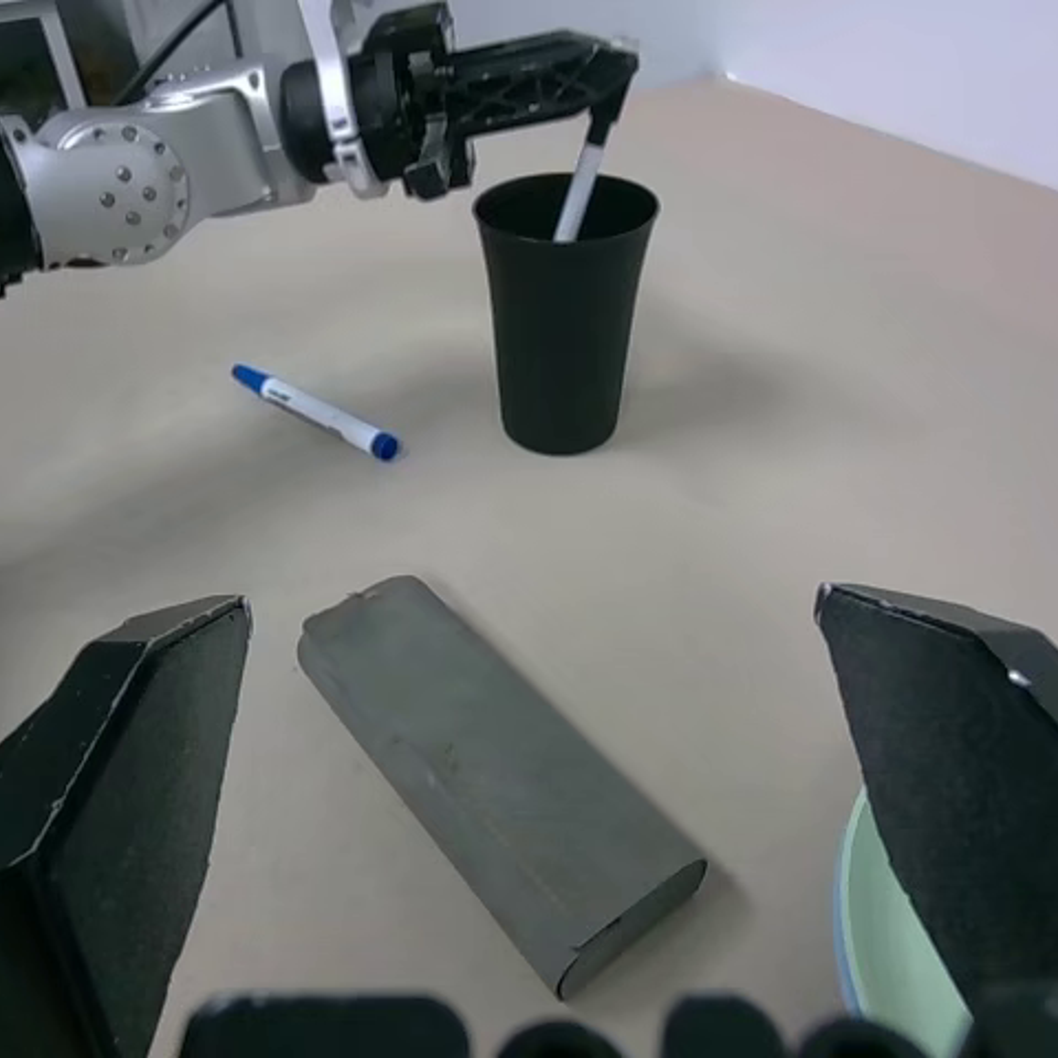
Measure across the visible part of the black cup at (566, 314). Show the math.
True span ~ 12.1 cm
Edges: (566, 175), (566, 452)
Span in pixels = 452 - 175 = 277 px
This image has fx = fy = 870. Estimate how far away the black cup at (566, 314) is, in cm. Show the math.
Depth = focal length * true span / span in pixels = 870 * 12.1 / 277 = 38.0 cm
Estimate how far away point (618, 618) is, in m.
0.327
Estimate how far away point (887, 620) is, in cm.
8.8
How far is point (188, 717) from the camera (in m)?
0.083
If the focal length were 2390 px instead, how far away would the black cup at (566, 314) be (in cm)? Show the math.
Depth = focal length * true span / span in pixels = 2390 * 12.1 / 277 = 104.4 cm
